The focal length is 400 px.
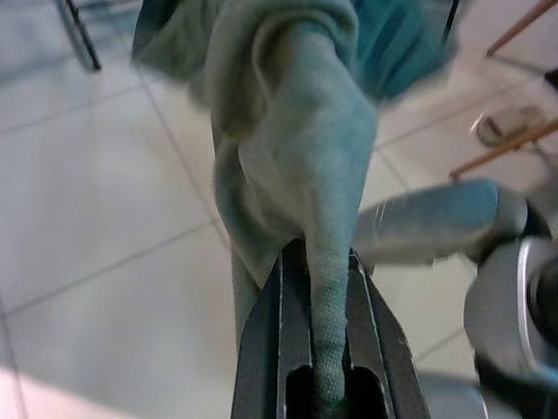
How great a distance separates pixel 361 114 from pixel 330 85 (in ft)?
0.033

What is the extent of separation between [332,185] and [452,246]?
0.403 m

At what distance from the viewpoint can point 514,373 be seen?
1.054ft

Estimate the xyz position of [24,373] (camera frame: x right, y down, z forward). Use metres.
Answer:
(-0.577, 0.371, 0.883)

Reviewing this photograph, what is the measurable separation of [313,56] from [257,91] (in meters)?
0.020

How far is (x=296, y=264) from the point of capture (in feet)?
0.265

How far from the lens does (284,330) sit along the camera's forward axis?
70mm

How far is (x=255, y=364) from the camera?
2.68 inches

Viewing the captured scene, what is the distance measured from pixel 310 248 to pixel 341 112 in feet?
0.106

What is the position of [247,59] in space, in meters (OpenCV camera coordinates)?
(-0.008, -0.040, 0.103)

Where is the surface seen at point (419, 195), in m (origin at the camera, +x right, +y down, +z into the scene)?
(0.174, -0.017, 0.479)

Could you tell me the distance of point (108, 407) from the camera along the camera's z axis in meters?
0.862

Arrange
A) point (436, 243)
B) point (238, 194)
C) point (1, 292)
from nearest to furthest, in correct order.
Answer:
point (238, 194) < point (436, 243) < point (1, 292)

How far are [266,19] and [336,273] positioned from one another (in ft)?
0.211

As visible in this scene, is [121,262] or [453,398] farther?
[121,262]

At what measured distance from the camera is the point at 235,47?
0.337 feet

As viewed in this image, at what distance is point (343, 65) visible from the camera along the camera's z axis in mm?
94

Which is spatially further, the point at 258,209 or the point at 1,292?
the point at 1,292

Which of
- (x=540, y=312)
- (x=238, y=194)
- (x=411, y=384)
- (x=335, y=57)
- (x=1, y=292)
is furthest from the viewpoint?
(x=1, y=292)

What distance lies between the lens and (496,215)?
15.64 inches

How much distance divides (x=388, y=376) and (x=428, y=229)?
16.35 inches

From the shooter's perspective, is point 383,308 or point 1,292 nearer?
point 383,308

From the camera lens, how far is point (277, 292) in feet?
0.251
